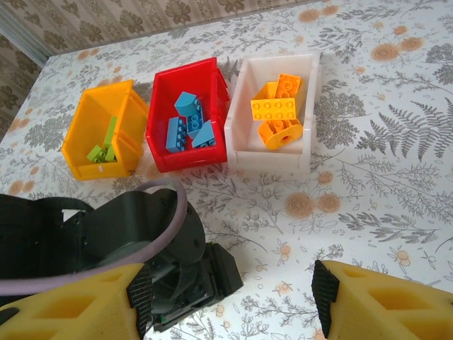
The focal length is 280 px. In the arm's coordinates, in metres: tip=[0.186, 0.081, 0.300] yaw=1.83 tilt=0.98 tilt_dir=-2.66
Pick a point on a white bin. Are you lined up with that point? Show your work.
White bin: at (269, 158)
Going straight down, the gripper lands at: (305, 309)
Offset right in the image: about -0.019 m
Offset up in the image: about 0.191 m
Image right, in the arm's axes = (cos(yaw), sin(yaw)) = (cos(1.83), sin(1.83)) = (-0.256, 0.967)
Image up, in the arm's axes = (-sin(yaw), cos(yaw)) = (-0.967, -0.256)
Move = offset right * image right + offset up * image up = -0.019 * (-0.256, 0.967) + 0.191 * (-0.967, -0.256) = (-0.180, -0.067) m
New position = tip + move = (0.186, 0.081) + (-0.180, -0.067) = (0.006, 0.014) m
Distance to move = sqrt((-0.180)^2 + (-0.067)^2) = 0.192 m
Lined up (within 0.02 m)? 0.192 >= 0.02, so no
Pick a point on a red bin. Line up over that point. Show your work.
Red bin: at (185, 161)
Going straight down, the gripper lands at: (305, 309)
Offset right in the image: about -0.154 m
Offset up in the image: about 0.215 m
Image right, in the arm's axes = (cos(yaw), sin(yaw)) = (cos(1.83), sin(1.83)) = (-0.256, 0.967)
Image up, in the arm's axes = (-sin(yaw), cos(yaw)) = (-0.967, -0.256)
Move = offset right * image right + offset up * image up = -0.154 * (-0.256, 0.967) + 0.215 * (-0.967, -0.256) = (-0.168, -0.204) m
New position = tip + move = (0.186, 0.081) + (-0.168, -0.204) = (0.018, -0.123) m
Distance to move = sqrt((-0.168)^2 + (-0.204)^2) = 0.264 m
Lined up before the move (within 0.02 m)? 0.264 >= 0.02, so no
